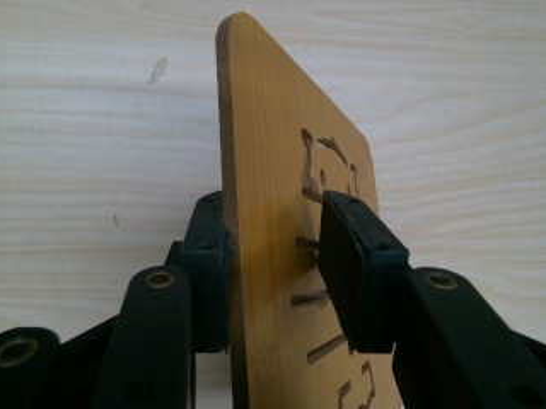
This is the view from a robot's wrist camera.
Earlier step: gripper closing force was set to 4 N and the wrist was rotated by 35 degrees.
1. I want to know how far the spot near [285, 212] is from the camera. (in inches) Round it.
The spot near [285, 212] sits about 4 inches away.
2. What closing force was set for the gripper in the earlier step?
4 N
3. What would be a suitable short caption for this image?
Gripper holding a wooden cut-out board
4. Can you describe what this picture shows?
A black two-fingered gripper is positioned around a flat tan board with rounded corners and cut-out shapes, above a pale wood-grain surface.
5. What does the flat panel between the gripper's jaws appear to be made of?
Wood
